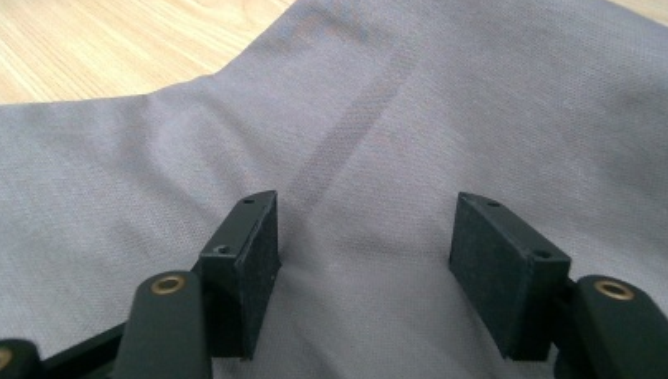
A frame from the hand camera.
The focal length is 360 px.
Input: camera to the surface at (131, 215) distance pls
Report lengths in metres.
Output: Approx. 0.109 metres.
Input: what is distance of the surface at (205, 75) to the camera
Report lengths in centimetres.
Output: Approx. 15.6 centimetres.
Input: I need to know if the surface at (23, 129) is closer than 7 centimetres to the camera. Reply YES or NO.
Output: NO.
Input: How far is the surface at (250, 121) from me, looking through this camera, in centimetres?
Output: Approx. 13.2 centimetres.
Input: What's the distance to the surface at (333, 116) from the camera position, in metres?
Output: Approx. 0.132 metres.
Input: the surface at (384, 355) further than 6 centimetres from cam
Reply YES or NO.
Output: YES.
